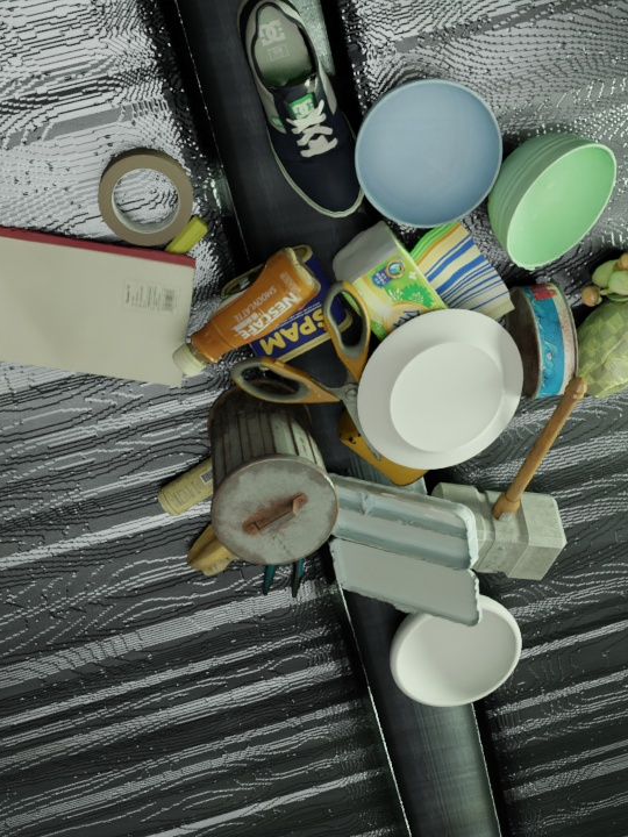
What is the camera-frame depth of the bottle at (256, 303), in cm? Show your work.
Edges: (176, 366), (309, 257)
Actual span across the view ≈ 17.6 cm
Span in pixels = sqrt((309 - 176)^2 + (366 - 257)^2) = 172 px
Focal length ≈ 1070 px
Depth = focal length * actual span / span in pixels = 1070 * 17.6 / 172 = 109.5 cm
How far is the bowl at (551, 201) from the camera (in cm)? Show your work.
Edges: (545, 133), (545, 266)
Actual span across the view ≈ 14.0 cm
Span in pixels = 266 - 133 = 133 px
Depth = focal length * actual span / span in pixels = 1070 * 14.0 / 133 = 112.6 cm
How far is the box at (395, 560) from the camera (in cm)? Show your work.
Edges: (331, 476), (473, 624)
Actual span across the view ≈ 24.7 cm
Span in pixels = sqrt((473 - 331)^2 + (624 - 476)^2) = 205 px
Depth = focal length * actual span / span in pixels = 1070 * 24.7 / 205 = 128.9 cm
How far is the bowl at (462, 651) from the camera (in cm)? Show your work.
Edges: (390, 651), (521, 651)
Actual span across the view ≈ 17.5 cm
Span in pixels = 521 - 390 = 131 px
Depth = focal length * actual span / span in pixels = 1070 * 17.5 / 131 = 142.9 cm
